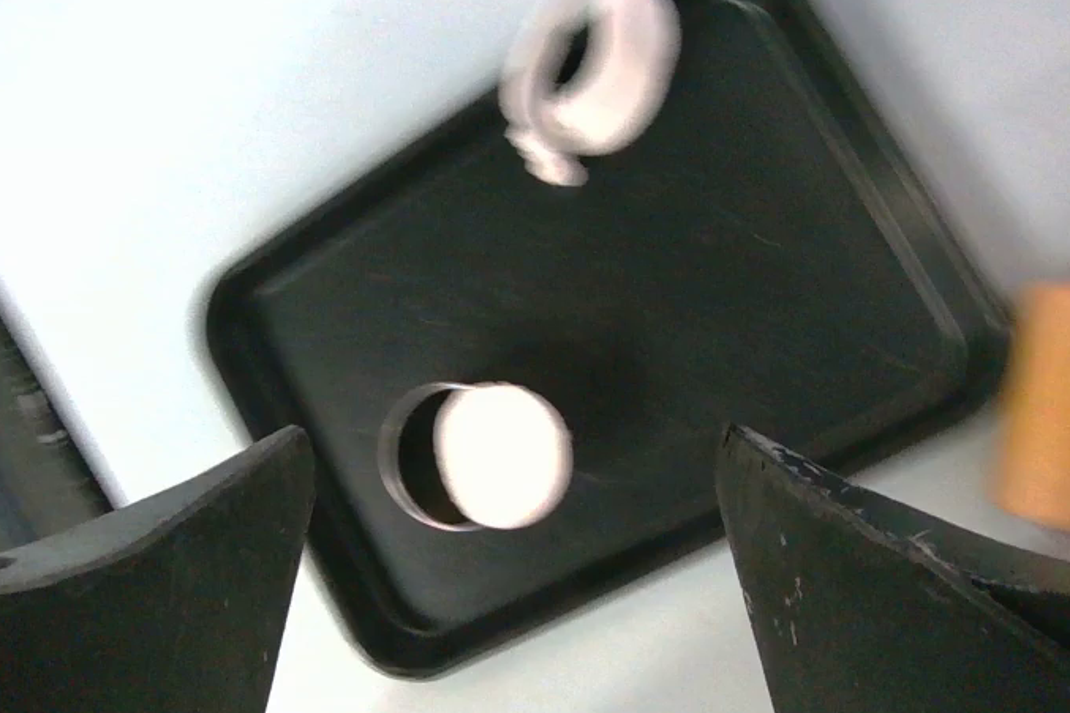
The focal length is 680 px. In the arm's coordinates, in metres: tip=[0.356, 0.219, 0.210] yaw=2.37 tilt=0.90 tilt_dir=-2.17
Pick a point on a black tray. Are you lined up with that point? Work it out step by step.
Black tray: at (740, 286)
Going straight down, the gripper lands at: (600, 392)
Error right in the picture ~ 0.067 m
Error up in the picture ~ 0.050 m
Picture right, in the arm's axes = (cos(yaw), sin(yaw)) = (cos(2.37), sin(2.37)) = (-0.717, 0.697)
Picture up, in the arm's axes = (-sin(yaw), cos(yaw)) = (-0.697, -0.717)
Move = error right * picture right + error up * picture up = 0.067 * (-0.717, 0.697) + 0.050 * (-0.697, -0.717) = (-0.083, 0.011) m
Goal = tip + move = (0.356, 0.219) + (-0.083, 0.011) = (0.273, 0.230) m
Distance to move = sqrt((-0.083)**2 + 0.011**2) = 0.084 m
Lined up (within 0.02 m)? 0.084 >= 0.02, so no
